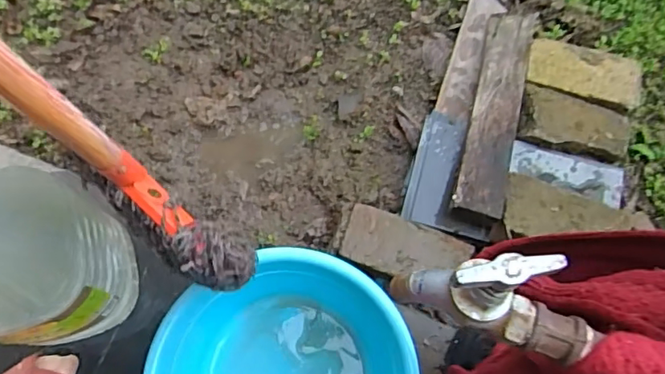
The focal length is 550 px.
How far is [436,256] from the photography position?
3.470 feet

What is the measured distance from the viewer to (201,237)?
562 mm

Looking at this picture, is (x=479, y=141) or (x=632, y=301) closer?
(x=632, y=301)

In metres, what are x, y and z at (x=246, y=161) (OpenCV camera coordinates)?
(-0.188, -0.055, 1.211)

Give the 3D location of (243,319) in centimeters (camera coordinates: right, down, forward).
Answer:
(-16.7, 24.9, 104.4)

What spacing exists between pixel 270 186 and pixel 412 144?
1.066 feet

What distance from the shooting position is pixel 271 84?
1266mm

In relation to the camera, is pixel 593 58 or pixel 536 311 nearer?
pixel 536 311

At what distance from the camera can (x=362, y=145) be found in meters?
1.22

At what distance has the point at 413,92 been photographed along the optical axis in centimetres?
126.6

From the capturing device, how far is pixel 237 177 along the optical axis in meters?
1.20

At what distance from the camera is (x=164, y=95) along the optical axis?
125.5 centimetres

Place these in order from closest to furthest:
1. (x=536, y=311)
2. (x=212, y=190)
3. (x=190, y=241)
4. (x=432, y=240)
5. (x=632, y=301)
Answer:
1. (x=536, y=311)
2. (x=632, y=301)
3. (x=190, y=241)
4. (x=432, y=240)
5. (x=212, y=190)

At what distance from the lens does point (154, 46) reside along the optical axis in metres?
1.30

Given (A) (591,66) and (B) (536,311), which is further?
(A) (591,66)

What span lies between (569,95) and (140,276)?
0.97m

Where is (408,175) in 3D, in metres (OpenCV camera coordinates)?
(0.157, -0.024, 1.148)

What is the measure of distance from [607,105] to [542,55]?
6.85 inches

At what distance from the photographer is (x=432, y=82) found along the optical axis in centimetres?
127.6

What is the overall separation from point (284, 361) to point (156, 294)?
0.29 m

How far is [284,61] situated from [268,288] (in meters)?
0.54

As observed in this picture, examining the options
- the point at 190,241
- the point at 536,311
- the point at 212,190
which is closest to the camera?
the point at 536,311

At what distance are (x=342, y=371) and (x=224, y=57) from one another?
2.430ft
